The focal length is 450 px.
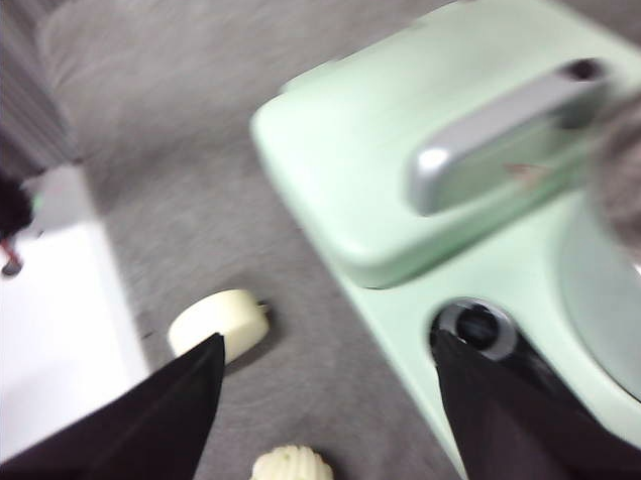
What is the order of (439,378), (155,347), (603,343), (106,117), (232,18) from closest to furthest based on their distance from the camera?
(439,378) → (603,343) → (155,347) → (106,117) → (232,18)

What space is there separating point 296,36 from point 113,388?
40.4 cm

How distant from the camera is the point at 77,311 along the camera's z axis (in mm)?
364

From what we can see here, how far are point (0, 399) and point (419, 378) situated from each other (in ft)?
0.99

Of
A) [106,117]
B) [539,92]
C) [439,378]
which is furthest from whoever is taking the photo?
[106,117]

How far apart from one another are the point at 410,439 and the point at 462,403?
198mm

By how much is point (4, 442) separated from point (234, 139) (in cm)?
30.0

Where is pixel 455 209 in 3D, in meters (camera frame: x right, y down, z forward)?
(0.076, -0.017, 0.254)

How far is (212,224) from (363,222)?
172 mm

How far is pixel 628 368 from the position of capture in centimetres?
21.1

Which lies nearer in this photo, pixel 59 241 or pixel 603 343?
pixel 603 343

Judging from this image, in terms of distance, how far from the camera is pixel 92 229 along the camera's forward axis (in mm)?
407

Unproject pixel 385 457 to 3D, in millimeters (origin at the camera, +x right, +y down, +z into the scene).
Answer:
(39, 130, 274)

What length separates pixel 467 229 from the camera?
0.26 meters

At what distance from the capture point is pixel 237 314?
0.30 metres

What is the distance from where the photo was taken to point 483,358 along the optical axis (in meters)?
0.10

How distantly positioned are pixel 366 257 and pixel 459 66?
0.535 feet

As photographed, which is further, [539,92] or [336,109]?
[336,109]

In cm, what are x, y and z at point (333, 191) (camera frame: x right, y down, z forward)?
(0.8, -3.0, 27.8)

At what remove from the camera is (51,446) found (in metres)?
0.07

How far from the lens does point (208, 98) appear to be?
48.1 centimetres

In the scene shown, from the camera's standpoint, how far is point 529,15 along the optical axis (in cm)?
33.5

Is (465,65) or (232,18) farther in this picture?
(232,18)
